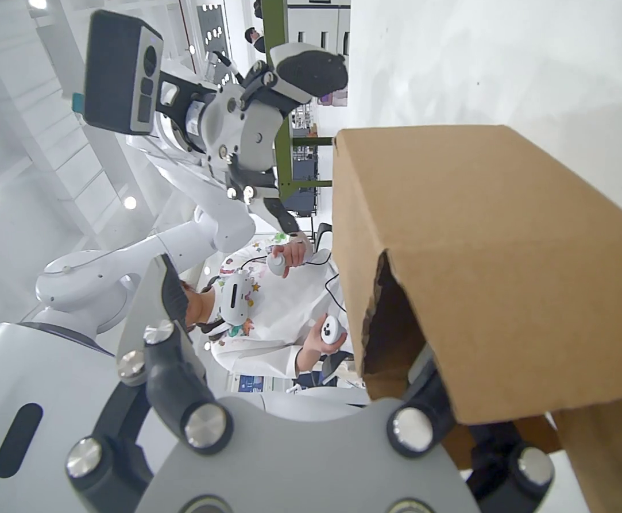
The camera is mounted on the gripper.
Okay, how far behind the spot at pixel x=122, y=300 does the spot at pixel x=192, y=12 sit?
approx. 494.4 cm
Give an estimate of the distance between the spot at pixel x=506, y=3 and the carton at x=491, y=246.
approx. 12.4 cm
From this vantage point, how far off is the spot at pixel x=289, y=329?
approx. 84.2 cm
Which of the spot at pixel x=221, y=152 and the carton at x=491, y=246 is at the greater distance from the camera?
the spot at pixel x=221, y=152
